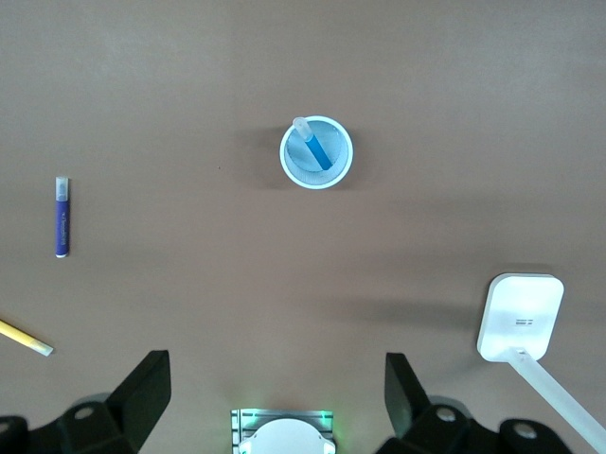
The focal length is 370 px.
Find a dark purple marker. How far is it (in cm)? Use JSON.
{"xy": [61, 217], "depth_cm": 56.4}
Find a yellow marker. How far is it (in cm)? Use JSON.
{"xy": [26, 338], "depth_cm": 63.6}
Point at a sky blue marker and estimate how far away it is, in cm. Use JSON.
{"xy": [314, 147], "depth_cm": 47.6}
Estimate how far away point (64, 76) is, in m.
0.510
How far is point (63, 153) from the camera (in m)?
0.543
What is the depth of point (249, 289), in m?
0.616
